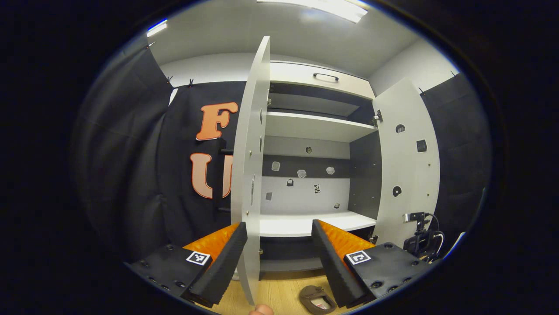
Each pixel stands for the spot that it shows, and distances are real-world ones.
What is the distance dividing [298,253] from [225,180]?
0.59 metres

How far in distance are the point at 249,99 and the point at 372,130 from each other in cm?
55.2

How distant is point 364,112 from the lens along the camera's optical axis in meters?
0.56

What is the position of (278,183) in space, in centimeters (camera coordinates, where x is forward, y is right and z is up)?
(67.6, -0.2, -13.3)

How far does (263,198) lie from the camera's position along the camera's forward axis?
2.185 ft

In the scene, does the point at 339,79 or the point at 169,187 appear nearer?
the point at 339,79

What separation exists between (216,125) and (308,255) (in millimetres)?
962

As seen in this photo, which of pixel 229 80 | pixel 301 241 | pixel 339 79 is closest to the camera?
pixel 339 79

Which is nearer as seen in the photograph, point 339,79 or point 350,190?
point 339,79

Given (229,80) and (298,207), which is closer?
(298,207)

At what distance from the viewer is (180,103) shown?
789mm

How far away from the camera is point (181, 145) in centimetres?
76.3

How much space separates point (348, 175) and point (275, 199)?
1.379 ft

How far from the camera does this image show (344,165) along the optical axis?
0.70 meters

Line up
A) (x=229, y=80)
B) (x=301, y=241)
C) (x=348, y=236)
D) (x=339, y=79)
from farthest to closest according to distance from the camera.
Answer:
1. (x=229, y=80)
2. (x=301, y=241)
3. (x=339, y=79)
4. (x=348, y=236)

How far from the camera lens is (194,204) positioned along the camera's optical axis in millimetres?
723

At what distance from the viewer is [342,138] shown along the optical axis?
0.65 m

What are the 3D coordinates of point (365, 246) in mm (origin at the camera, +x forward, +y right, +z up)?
(75, 69, -79)

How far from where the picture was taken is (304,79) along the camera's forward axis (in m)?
0.47

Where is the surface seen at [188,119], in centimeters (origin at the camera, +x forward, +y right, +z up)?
(78.9, -63.9, 32.1)

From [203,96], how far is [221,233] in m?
1.10

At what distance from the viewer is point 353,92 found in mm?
479

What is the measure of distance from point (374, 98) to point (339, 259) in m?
0.68
